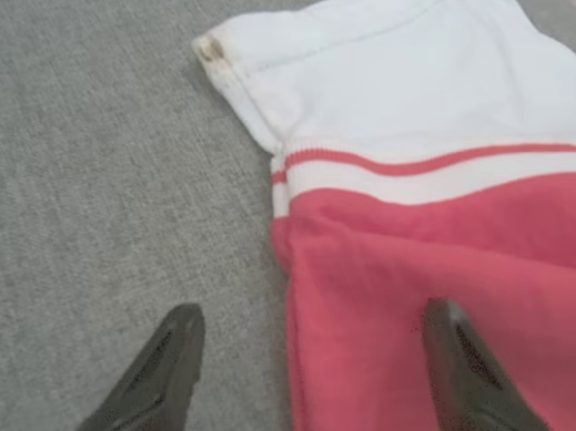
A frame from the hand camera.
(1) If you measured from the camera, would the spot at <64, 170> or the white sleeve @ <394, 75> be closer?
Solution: Pretty sure it's the spot at <64, 170>.
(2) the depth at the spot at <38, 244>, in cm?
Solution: It's 12.9 cm away.
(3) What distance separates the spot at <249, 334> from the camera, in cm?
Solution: It's roughly 11.8 cm from the lens.
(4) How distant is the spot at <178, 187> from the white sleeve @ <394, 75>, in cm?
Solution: 8.4 cm
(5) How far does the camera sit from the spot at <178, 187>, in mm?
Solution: 144 mm from the camera.
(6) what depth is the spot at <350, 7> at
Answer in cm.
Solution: About 20.2 cm from the camera.
